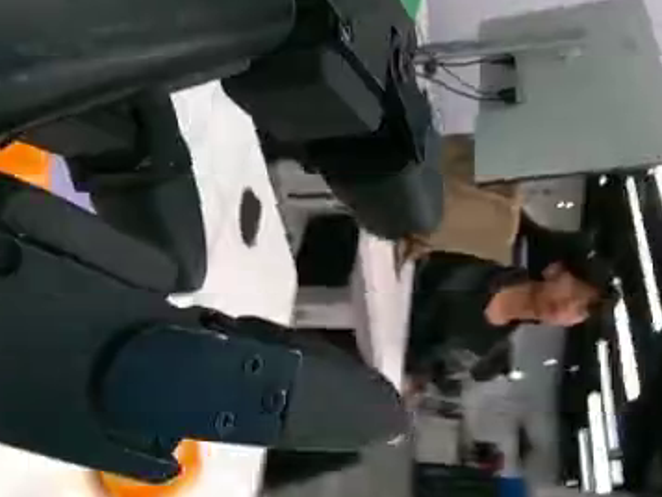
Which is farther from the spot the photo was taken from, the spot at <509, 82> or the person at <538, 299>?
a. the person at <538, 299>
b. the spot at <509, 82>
a. the person at <538, 299>
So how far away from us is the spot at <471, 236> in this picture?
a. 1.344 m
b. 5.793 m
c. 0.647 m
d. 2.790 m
a. 1.344 m
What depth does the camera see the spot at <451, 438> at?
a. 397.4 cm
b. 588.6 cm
b. 588.6 cm
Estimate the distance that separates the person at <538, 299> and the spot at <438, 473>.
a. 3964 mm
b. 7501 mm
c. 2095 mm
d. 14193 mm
a. 3964 mm
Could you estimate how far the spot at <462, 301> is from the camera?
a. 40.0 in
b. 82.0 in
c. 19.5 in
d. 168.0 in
b. 82.0 in
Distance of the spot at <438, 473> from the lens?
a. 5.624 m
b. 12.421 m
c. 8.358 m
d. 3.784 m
a. 5.624 m
